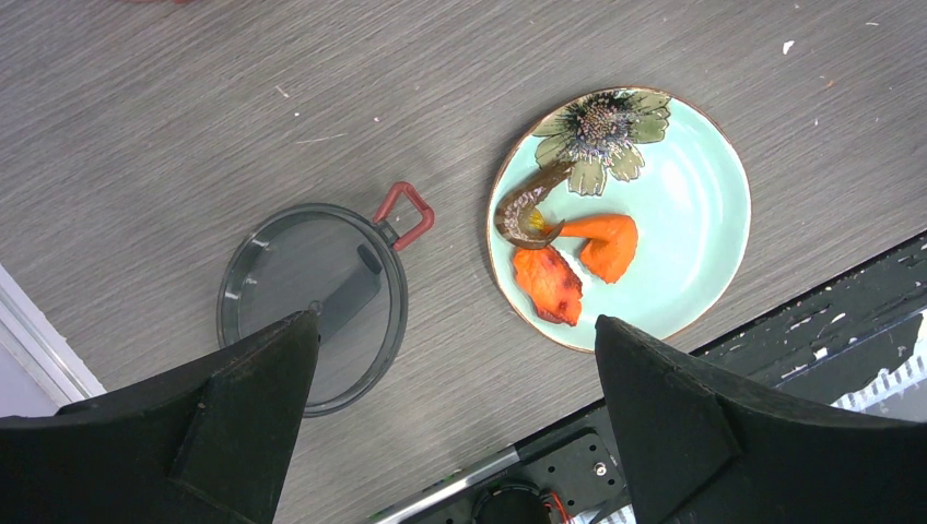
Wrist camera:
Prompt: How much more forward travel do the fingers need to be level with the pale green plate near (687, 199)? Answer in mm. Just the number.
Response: 188

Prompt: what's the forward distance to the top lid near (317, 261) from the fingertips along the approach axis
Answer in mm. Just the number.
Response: 150

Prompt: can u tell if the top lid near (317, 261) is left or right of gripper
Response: left

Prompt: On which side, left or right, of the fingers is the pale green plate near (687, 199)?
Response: right

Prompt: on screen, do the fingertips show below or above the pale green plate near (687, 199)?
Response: below

